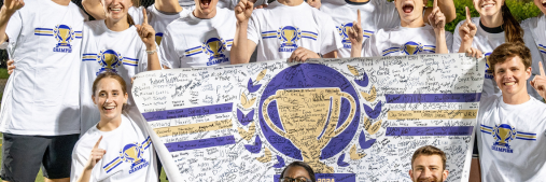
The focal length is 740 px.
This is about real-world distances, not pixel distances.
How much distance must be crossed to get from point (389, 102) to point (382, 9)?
933 millimetres

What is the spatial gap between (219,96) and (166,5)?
83cm

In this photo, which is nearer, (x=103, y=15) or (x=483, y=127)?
(x=483, y=127)

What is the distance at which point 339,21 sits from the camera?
500 centimetres

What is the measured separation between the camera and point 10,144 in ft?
15.5

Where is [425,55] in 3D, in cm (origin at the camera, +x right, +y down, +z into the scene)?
(88, -21, 422)

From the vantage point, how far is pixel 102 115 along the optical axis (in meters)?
4.24

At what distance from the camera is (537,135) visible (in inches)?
152

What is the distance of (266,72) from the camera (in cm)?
440

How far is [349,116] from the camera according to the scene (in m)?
4.34

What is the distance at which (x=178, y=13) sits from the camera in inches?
191

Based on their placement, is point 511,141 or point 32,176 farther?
point 32,176

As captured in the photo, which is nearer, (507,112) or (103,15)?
(507,112)

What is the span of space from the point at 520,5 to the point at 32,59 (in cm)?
1149

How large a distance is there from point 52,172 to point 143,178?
2.64ft

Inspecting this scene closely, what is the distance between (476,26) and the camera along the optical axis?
14.1 ft

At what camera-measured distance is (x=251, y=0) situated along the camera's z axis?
5288 mm

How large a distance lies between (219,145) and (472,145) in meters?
1.46

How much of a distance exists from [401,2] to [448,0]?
0.38 meters

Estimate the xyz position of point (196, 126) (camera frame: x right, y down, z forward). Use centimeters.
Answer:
(-44, 21, 435)

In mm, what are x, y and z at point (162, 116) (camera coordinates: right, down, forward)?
(-636, 149, 4336)
